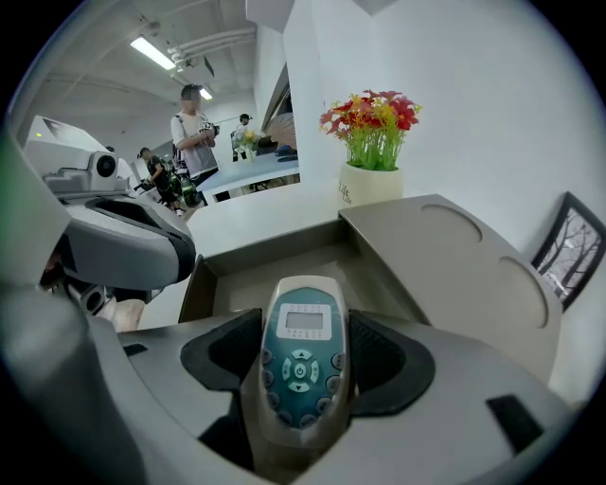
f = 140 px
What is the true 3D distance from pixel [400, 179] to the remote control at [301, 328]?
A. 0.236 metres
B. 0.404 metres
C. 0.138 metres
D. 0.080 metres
A. 0.236 metres

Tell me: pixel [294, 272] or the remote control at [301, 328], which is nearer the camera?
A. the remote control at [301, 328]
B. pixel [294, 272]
A. the remote control at [301, 328]

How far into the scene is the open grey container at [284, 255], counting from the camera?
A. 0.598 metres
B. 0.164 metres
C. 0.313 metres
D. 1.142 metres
B. 0.164 metres

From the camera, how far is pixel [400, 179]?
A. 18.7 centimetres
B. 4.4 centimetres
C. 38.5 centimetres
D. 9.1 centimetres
A. 18.7 centimetres

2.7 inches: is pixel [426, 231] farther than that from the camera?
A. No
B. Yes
B. Yes

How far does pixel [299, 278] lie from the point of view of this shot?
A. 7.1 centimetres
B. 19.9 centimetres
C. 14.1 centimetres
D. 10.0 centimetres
D. 10.0 centimetres

